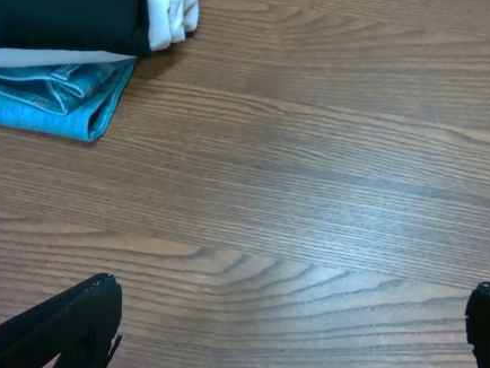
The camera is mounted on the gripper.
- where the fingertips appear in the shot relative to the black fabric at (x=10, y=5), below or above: below
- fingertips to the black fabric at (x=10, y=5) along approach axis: 21.2 cm
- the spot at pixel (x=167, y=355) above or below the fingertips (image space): below
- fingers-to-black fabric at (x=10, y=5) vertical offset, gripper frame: up 6.1 cm
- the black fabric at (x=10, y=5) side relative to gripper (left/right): left
